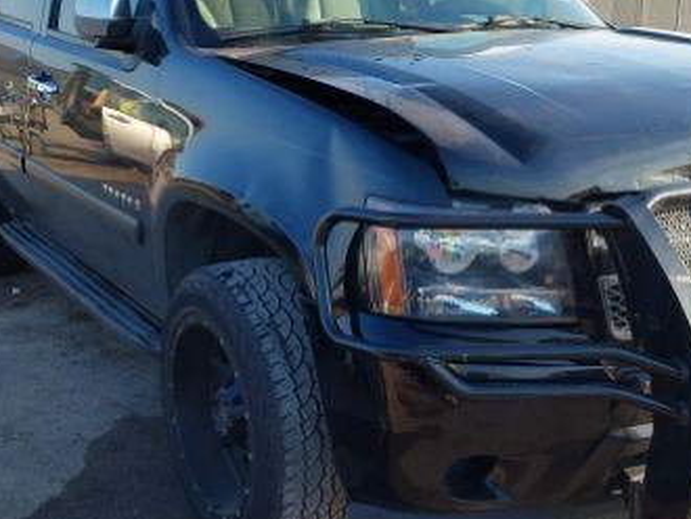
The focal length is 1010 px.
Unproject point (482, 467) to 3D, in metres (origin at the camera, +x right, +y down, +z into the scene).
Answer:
(0.32, 0.48, 2.36)

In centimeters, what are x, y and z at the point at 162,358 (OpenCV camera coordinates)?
(-55, 30, 306)

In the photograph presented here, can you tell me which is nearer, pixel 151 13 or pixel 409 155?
pixel 409 155

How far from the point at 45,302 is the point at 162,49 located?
8.13 ft

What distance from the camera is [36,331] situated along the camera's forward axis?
4.86 meters

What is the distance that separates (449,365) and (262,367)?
0.53m

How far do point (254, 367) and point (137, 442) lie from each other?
55.6 inches

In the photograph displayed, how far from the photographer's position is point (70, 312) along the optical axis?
5.11 metres

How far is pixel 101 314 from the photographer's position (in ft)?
12.4

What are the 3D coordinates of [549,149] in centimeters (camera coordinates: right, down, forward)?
(45, -24, 220)

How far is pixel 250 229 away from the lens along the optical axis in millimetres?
2694

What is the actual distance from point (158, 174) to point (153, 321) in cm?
69

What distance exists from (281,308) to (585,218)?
818 millimetres

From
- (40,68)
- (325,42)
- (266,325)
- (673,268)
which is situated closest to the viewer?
(673,268)

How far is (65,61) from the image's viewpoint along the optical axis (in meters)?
3.86

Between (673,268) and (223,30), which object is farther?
(223,30)

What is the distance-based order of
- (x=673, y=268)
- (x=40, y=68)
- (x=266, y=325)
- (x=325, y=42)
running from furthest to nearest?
(x=40, y=68) → (x=325, y=42) → (x=266, y=325) → (x=673, y=268)

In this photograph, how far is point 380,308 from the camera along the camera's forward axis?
2.24 metres

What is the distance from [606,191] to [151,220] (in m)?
1.62

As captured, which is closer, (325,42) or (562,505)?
(562,505)

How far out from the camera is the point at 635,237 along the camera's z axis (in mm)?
2076

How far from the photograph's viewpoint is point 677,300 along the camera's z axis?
203 cm

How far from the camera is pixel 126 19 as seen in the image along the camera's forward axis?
3.19 m
